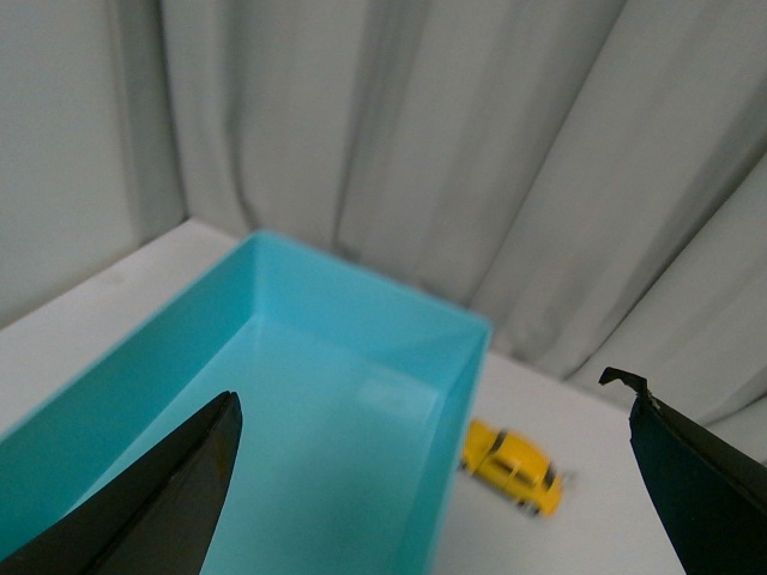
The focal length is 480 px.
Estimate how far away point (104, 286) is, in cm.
50.1
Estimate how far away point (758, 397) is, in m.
0.461
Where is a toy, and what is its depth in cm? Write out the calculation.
Pixel: (513, 467)
Edge pixels: (498, 490), (529, 441)
Apparent size = √((529 - 498)² + (490 - 441)²) = 58 px
Physical size ≈ 4.9 cm
Distance = focal length × physical size / apparent size = 480 × 4.9 / 58 = 40.6 cm
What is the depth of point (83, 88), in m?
0.406
